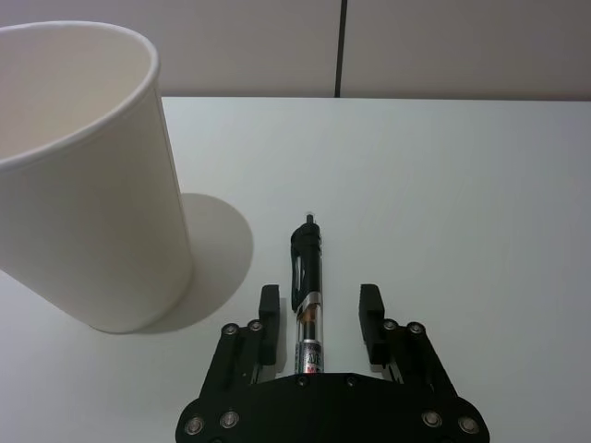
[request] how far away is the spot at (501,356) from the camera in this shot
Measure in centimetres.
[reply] 16.6 cm.
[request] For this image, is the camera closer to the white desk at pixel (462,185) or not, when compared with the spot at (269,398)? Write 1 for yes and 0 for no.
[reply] 0
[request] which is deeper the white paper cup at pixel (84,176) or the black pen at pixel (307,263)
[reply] The farther one is the black pen.
